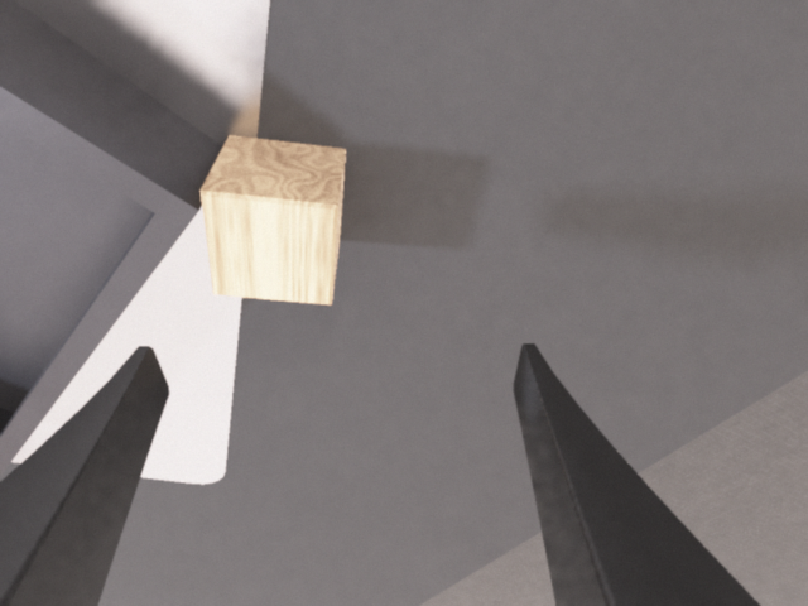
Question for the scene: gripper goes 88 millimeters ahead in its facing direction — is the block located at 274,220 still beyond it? Nope
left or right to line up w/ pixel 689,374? right
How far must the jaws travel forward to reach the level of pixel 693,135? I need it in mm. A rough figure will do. 72
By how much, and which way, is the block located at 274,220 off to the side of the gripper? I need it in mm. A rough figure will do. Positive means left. 18
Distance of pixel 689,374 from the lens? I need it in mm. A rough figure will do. 223
